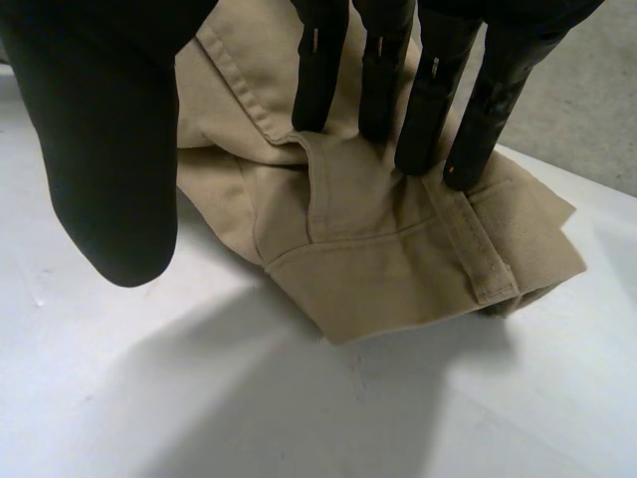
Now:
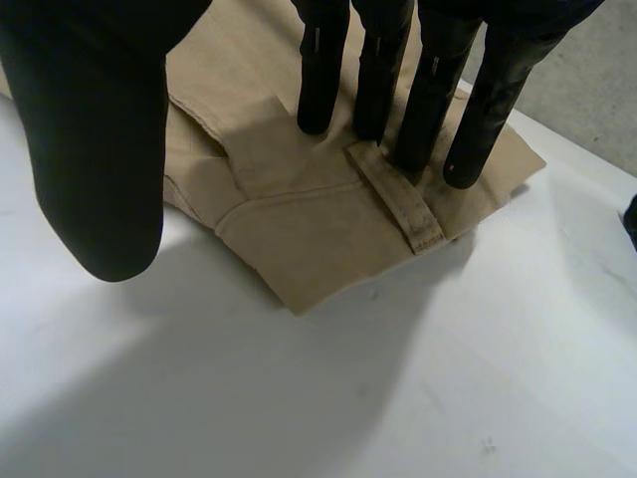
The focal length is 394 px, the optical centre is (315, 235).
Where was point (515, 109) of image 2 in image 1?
[530, 156]
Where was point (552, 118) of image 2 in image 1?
[570, 160]
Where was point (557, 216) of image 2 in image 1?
[617, 273]
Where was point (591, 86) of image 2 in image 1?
[604, 127]
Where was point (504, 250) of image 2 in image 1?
[583, 325]
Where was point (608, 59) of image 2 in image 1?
[616, 101]
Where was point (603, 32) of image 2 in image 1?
[606, 77]
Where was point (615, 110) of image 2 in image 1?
[633, 147]
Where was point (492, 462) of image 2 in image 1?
out of view
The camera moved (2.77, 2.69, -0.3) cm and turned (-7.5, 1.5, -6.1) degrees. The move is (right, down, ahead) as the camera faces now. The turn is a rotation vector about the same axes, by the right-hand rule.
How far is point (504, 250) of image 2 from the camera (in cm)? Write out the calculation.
Same point in image 1: (583, 325)
Lens distortion: small
Corrected for the turn = (583, 325) rotated by (7.5, -1.5, 6.1) degrees = (554, 297)
Parallax in x = 554 − 504 = 50 px
Pixels from centre = 554 − 315 = 239 px
Depth = (focal length × move right − pixels from centre × move ahead) / parallax = (394 × 2.77 − 239 × (-0.3)) / 50 = (1091.38 − (-71.7)) / 50 = 1163.08 / 50 = 23.3 cm
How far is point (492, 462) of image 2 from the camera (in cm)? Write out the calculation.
Same point in image 1: out of view, so can't triangulate
Depth ≈ 12.1 cm
